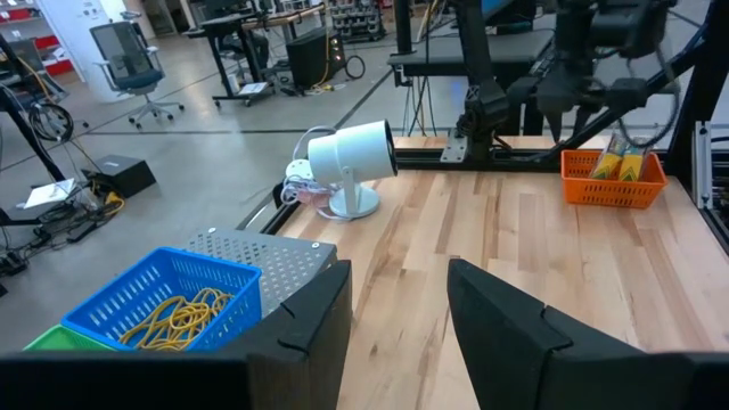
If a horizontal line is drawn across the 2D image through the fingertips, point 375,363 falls below it.
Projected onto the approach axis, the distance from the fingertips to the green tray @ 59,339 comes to 17cm.
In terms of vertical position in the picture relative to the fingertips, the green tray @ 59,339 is further down.
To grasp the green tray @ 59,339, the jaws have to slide left.
